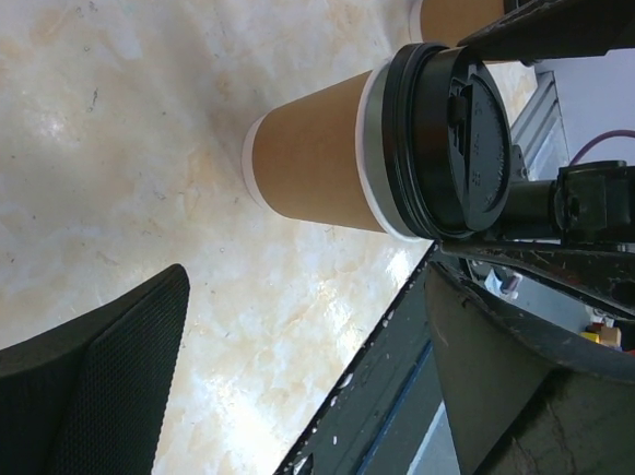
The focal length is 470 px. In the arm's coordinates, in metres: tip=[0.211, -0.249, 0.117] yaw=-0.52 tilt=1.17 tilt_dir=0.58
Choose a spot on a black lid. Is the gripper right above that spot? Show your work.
Black lid: at (444, 117)
Going straight down, the gripper lands at: (143, 268)
Gap right in the image ≈ 0.048 m
Gap up in the image ≈ 0.056 m
Image right, in the arm's axes = (cos(yaw), sin(yaw)) = (cos(-0.52), sin(-0.52)) = (0.868, -0.497)
Image up, in the arm's axes = (-sin(yaw), cos(yaw)) = (0.497, 0.868)
Move = gap right * image right + gap up * image up = 0.048 * (0.868, -0.497) + 0.056 * (0.497, 0.868) = (0.069, 0.025) m
Goal = tip + move = (0.211, -0.249) + (0.069, 0.025) = (0.280, -0.224) m
Distance to move = sqrt(0.069^2 + 0.025^2) = 0.073 m
Lined up (within 0.02 m)? 0.073 >= 0.02, so no
